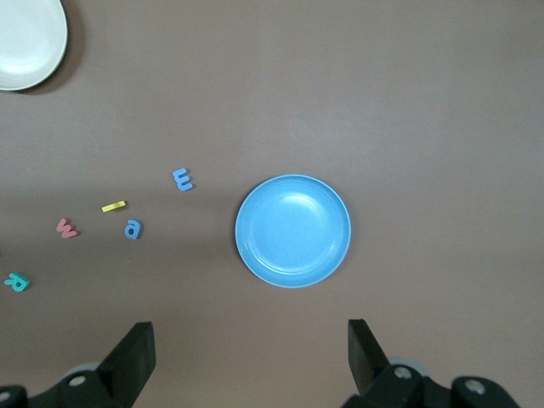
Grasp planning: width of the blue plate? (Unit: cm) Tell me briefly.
The blue plate: about 19.9 cm.
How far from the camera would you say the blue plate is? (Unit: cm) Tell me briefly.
Its depth is about 57.9 cm.
